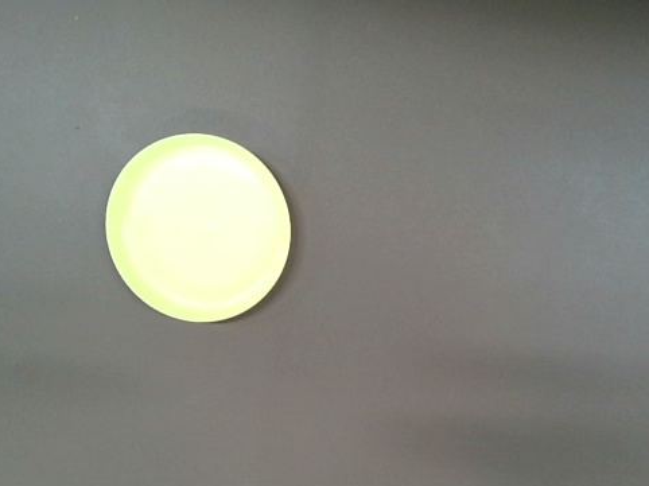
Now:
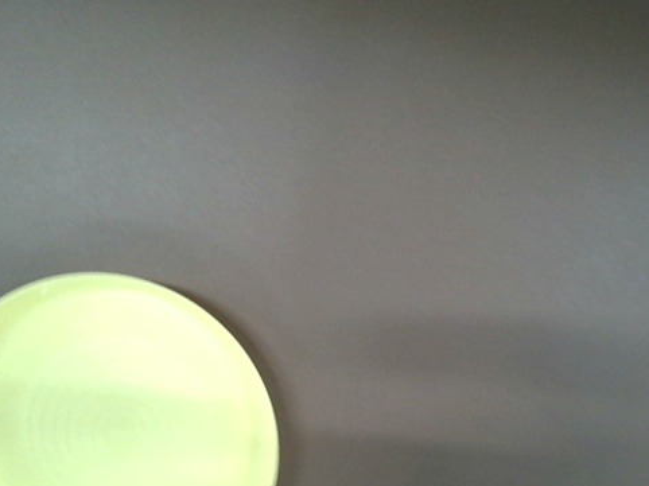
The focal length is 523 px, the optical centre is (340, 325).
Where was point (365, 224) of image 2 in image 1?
[336, 108]
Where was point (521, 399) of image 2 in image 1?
[426, 208]
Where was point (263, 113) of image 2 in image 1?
[280, 47]
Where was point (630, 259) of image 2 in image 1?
[485, 126]
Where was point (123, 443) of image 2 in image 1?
[205, 234]
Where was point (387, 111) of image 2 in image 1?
[347, 44]
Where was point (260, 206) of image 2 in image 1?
[279, 99]
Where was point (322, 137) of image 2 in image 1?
[312, 60]
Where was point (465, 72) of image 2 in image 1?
[389, 21]
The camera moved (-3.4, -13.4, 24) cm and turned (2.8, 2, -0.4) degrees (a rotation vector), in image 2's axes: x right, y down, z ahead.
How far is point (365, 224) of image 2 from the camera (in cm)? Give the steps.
Same point in image 1: (336, 108)
Lens distortion: small
Without the rotation = (336, 108) rotated by (-2.8, -2, 0.4) degrees = (319, 137)
Shift in y = 137 − 224 = -87 px
Pixels from centre = 137 − 325 = -188 px
Depth = (focal length × move down − pixels from centre × move ahead) ÷ shift = (523 × (-13.4) − (-188) × 24) ÷ (-87) = (-7008.2 − (-4512)) ÷ (-87) = -2496.2 ÷ (-87) = 28.7 cm
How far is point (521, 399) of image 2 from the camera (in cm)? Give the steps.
Same point in image 1: (426, 208)
Lens distortion: small
Without the rotation = (426, 208) rotated by (-2.8, -2, 0.4) degrees = (407, 236)
Shift in y = 236 − 399 = -163 px
Pixels from centre = 236 − 325 = -89 px
Depth = (focal length × move down − pixels from centre × move ahead) ÷ shift = (523 × (-13.4) − (-89) × 24) ÷ (-163) = (-7008.2 − (-2136)) ÷ (-163) = -4872.2 ÷ (-163) = 29.9 cm
